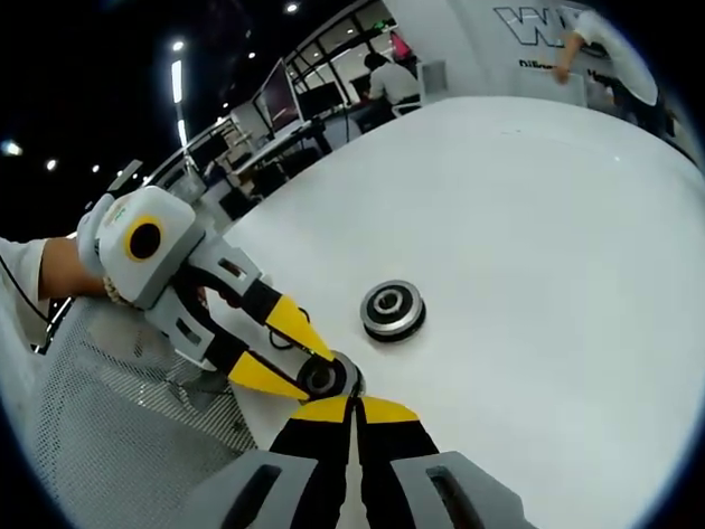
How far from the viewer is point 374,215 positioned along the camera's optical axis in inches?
10.96

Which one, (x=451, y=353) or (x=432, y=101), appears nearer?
(x=451, y=353)

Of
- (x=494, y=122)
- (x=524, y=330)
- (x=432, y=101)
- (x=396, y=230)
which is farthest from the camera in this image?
(x=432, y=101)

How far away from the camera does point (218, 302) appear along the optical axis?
291 mm

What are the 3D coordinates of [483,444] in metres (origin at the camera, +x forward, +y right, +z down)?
(0.080, 0.068, 0.091)

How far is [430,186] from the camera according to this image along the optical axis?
0.279 m

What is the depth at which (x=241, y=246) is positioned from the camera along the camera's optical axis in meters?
0.398

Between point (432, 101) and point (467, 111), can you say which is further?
point (432, 101)

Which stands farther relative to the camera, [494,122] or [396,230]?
[494,122]

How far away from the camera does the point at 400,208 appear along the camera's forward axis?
0.876ft

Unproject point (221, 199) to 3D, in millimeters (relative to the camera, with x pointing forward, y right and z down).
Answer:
(3264, -2087, -1062)

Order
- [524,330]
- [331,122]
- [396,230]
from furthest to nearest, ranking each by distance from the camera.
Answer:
[331,122]
[396,230]
[524,330]

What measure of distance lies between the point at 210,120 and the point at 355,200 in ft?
19.103

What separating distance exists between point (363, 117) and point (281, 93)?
145.5 centimetres

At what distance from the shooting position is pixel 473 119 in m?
0.463

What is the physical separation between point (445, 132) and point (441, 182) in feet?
0.842

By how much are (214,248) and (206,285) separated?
0.028 metres

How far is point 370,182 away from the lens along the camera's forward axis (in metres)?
0.354

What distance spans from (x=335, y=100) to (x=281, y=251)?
9.049 ft

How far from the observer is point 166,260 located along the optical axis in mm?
113

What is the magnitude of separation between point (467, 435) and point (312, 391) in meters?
0.092

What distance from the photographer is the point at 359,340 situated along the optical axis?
16.2 centimetres

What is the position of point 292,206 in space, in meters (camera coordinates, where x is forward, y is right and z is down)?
(0.423, -0.111, -0.109)
